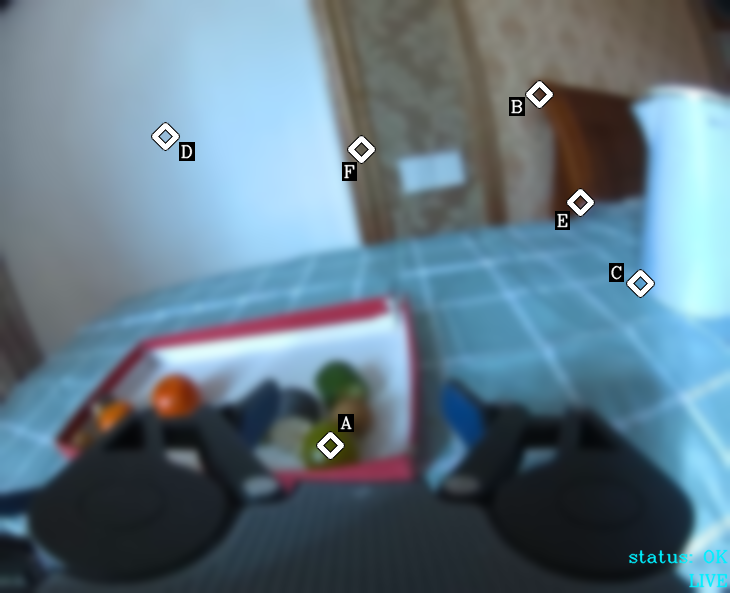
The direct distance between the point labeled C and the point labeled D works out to 102.5 cm.
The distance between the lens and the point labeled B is 78.8 cm.
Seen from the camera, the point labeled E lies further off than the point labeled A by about 62.0 cm.
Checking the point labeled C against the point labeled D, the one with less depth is the point labeled C.
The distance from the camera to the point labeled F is 74.4 cm.
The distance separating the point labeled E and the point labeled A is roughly 96.5 cm.
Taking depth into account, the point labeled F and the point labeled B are 60.7 cm apart.
